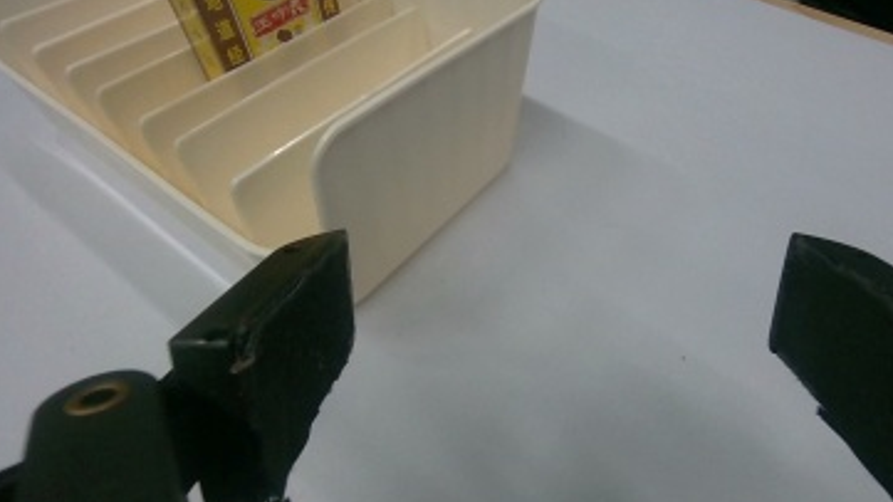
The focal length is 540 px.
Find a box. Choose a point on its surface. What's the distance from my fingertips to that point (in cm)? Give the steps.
Where the fingertips would meet: at (551, 268), depth ≈ 11.2 cm
Box: at (350, 132), depth ≈ 14.9 cm
Forward = object depth - fingertip depth = 14.9 - 11.2 = 3.7 cm
Right of the fingertips ≈ -5.3 cm
Down from the fingertips ≈ -3.5 cm
Total distance = √(forward² + right² + down²) = √(3.7² + (-5.3)² + (-3.5)²) = 7.4 cm
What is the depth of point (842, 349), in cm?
7.6
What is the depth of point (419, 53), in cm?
25.6
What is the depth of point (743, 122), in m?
0.300
